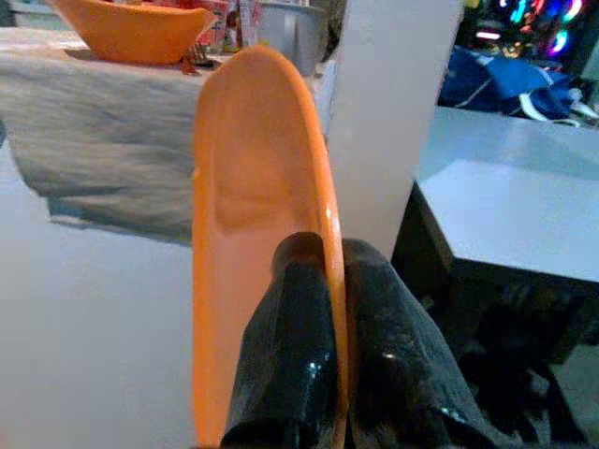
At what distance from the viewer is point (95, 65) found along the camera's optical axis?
0.388 metres

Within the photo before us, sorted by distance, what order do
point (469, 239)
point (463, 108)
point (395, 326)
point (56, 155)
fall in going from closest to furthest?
point (395, 326)
point (469, 239)
point (56, 155)
point (463, 108)

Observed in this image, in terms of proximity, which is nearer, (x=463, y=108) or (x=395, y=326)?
(x=395, y=326)

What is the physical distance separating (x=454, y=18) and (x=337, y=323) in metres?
0.332

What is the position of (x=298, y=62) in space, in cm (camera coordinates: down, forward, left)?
(-19.1, 46.5, 0.2)

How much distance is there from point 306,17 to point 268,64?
367 mm

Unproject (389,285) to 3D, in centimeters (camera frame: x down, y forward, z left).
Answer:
(1.3, 7.0, -1.7)

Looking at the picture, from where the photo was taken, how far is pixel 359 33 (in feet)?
1.087

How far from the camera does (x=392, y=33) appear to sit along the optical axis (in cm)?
32.7

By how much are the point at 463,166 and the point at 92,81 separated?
0.456 meters

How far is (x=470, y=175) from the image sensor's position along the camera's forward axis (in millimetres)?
485

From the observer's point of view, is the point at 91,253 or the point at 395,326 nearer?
the point at 395,326

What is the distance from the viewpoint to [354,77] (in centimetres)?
34.6

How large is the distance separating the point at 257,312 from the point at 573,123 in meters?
1.185

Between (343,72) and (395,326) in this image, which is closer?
(395,326)

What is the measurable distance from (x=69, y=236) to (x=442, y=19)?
0.493 m

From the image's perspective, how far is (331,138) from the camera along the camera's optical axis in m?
0.368

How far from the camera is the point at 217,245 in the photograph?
22.9cm

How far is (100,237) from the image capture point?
1.587 feet

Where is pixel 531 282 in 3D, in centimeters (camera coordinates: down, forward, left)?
(5.2, 30.2, -18.6)

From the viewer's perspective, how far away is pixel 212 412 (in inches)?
8.75

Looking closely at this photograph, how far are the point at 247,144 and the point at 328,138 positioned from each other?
204 millimetres

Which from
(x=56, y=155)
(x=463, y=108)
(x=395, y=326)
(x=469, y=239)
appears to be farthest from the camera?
(x=463, y=108)
